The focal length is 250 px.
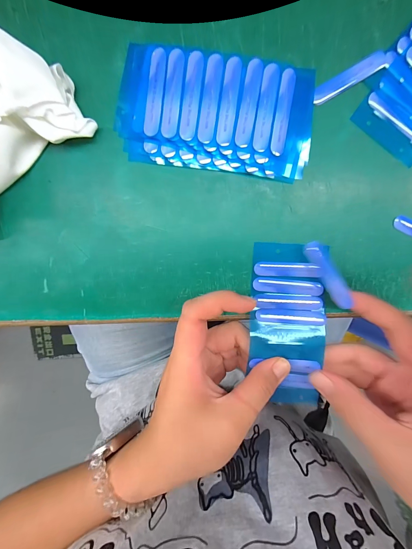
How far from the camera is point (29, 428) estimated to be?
3.614ft

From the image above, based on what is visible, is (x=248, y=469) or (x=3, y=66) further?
(x=248, y=469)

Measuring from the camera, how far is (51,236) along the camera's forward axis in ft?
0.587

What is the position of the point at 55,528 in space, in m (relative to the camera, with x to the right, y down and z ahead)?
(-0.124, 0.211, 0.209)

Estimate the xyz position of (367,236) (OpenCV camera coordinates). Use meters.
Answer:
(0.116, -0.027, 0.180)

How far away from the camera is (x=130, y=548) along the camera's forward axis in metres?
0.155

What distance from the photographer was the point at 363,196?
0.579ft

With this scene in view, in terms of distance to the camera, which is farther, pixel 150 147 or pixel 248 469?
pixel 248 469

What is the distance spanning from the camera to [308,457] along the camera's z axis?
19.9cm

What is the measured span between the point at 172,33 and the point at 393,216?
0.193m

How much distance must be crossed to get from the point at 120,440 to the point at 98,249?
0.483 ft

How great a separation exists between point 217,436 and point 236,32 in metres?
0.257

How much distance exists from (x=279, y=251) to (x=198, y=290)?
6.4 cm

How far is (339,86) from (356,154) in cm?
4.4

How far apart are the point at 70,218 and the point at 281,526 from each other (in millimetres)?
255

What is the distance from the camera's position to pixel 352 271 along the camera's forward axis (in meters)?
0.183

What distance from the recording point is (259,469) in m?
0.202

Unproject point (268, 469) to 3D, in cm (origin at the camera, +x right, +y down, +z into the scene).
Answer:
(4.9, 15.4, 19.8)

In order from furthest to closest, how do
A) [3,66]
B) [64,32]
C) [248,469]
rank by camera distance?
1. [248,469]
2. [64,32]
3. [3,66]

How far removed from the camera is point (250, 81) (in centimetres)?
15.6

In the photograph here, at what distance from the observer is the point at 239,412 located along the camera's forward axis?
15.9 cm

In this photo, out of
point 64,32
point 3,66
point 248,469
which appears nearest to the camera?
point 3,66
